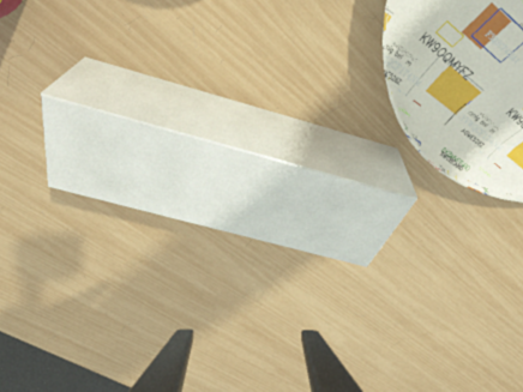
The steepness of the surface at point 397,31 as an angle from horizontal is 24°.
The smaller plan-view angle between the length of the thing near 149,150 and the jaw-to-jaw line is 15°.
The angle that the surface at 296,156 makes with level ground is 90°.
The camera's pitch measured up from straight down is 40°.
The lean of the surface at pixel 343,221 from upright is 90°.
